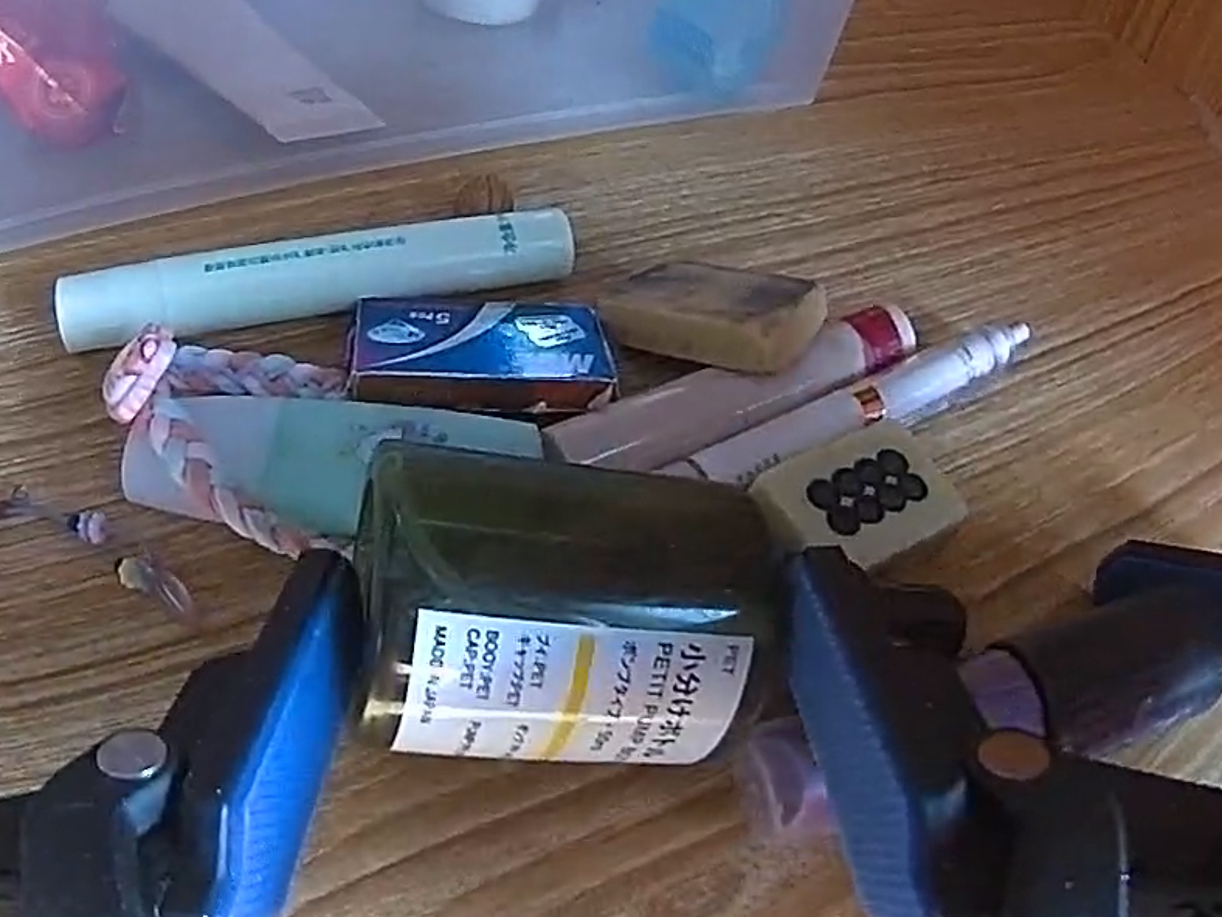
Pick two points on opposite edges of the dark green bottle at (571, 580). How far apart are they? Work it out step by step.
Real span ≈ 3.7 cm
Edges: (559, 761), (579, 465)
Span in the image = sqrt((579 - 559)^2 + (761 - 465)^2) = 297 px
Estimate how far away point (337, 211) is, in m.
0.210
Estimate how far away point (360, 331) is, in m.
0.174
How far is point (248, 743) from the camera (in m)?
0.078
